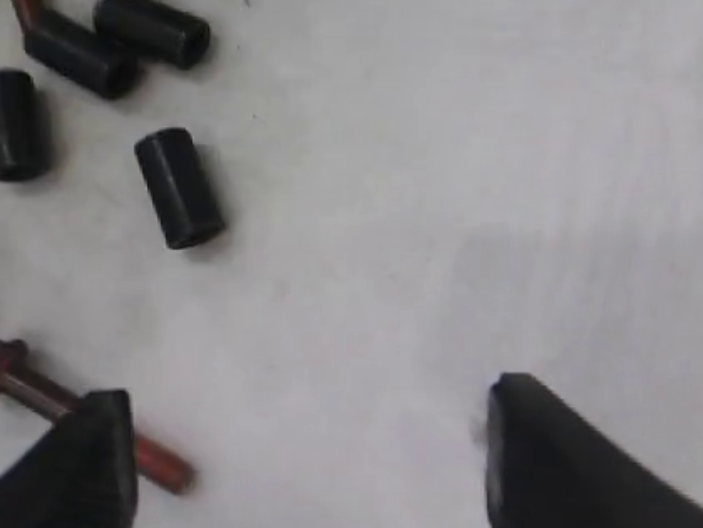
Question: Determine whether the surface at (578, 383) is positioned farther from the camera than the surface at (558, 507).
Answer: yes

Question: How far is the surface at (509, 103) from where the picture was taken in cm?
Answer: 23.6

Question: what is distance of the surface at (285, 62) to the camera
Give it in cm.
Answer: 24.6

Question: How far is the surface at (307, 36) from where the picture was taken in cm?
Answer: 24.5

Question: Could you work out the distance between the surface at (285, 62) and the surface at (96, 275) in cm?
Answer: 8.7

Question: The surface at (558, 507) and the surface at (307, 36): distance in cm?
Answer: 18.1

